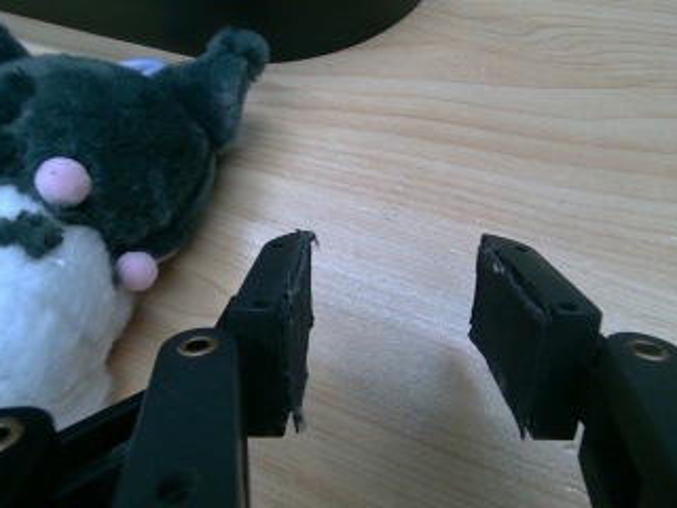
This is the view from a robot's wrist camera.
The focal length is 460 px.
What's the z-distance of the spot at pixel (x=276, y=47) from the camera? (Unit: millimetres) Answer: about 181 millimetres
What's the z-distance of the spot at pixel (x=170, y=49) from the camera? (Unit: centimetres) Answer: about 19.5 centimetres
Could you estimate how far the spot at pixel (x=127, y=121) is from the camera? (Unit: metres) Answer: about 0.117 metres
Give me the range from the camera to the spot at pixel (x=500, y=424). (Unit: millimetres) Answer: about 109 millimetres
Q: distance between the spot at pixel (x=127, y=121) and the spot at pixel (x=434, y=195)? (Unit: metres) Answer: about 0.090 metres
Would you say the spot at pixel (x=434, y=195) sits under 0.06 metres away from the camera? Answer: no
